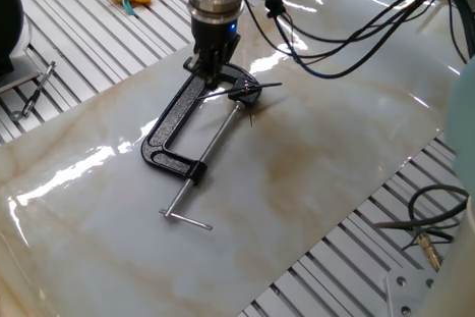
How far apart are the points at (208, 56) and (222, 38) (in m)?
0.05
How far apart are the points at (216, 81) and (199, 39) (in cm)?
11.6
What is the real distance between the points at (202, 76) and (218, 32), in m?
0.09
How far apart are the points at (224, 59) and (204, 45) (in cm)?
6.8
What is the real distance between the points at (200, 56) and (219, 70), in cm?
7.2
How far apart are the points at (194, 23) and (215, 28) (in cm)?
3.5
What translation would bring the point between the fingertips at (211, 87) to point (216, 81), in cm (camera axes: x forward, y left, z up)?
-1.9, -0.9, 0.9
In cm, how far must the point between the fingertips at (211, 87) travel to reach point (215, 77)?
3.4
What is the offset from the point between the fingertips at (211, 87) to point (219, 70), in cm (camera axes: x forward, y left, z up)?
-3.5, -1.4, 2.5
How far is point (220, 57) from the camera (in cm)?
79.5
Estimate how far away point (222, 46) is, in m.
0.78
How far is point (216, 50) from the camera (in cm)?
75.7
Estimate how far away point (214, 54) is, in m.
0.76
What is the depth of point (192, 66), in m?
0.75
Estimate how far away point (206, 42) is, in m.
0.73
